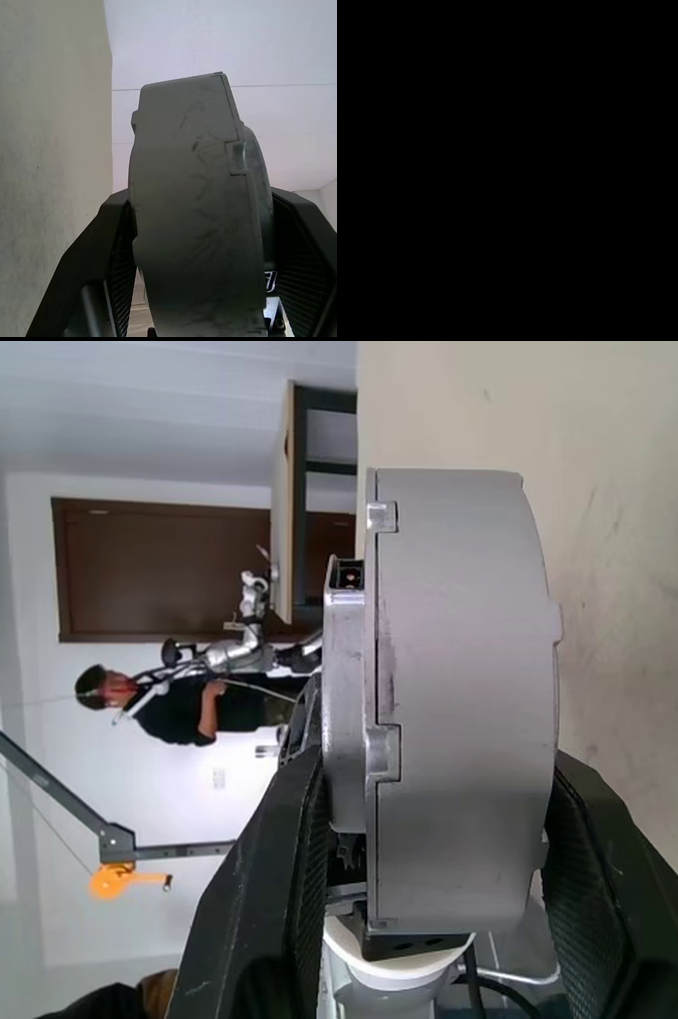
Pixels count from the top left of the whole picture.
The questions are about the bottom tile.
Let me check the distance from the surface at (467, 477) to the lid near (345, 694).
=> about 44 mm
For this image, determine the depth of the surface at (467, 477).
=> about 95 mm
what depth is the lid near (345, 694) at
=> about 85 mm
